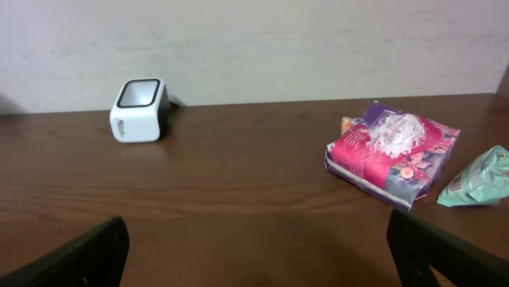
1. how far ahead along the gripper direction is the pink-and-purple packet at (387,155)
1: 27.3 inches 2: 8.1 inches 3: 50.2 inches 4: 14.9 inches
2
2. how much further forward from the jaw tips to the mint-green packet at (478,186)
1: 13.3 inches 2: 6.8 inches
2
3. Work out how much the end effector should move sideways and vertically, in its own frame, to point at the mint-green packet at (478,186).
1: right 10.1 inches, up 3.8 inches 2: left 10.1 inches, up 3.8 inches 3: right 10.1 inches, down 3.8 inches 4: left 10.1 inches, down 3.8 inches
3
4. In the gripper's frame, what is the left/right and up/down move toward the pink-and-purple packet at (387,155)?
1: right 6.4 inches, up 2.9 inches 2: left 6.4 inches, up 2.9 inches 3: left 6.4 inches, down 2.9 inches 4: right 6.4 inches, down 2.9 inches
4
